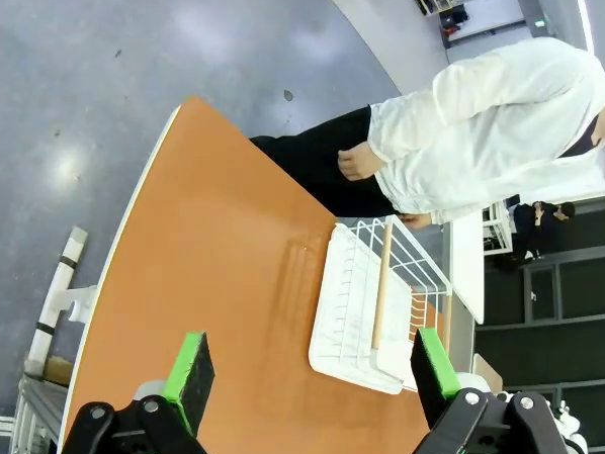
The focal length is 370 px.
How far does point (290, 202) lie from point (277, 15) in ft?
5.96

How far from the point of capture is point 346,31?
8.915ft

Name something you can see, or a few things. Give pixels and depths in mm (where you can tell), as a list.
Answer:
- table [218,273]: 518 mm
- basket [429,268]

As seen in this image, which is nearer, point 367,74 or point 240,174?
point 240,174

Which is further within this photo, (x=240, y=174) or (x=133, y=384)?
(x=240, y=174)

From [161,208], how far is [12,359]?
787 mm

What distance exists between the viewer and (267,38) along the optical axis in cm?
187.1

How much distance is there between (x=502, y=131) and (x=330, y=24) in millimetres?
2282

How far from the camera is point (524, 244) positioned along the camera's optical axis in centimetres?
348.8

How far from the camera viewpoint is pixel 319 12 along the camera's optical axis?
7.888ft

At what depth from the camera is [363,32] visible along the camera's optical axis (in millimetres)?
2811

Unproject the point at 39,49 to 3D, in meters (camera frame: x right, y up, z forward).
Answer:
(-0.875, 0.601, 0.894)

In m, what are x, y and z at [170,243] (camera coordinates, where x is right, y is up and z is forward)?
(-0.174, -0.021, 0.463)

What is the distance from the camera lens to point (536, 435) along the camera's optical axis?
0.07 meters

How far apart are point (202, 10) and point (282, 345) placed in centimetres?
160.6

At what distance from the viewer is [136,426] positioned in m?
0.09

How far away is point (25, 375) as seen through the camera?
2.408 ft
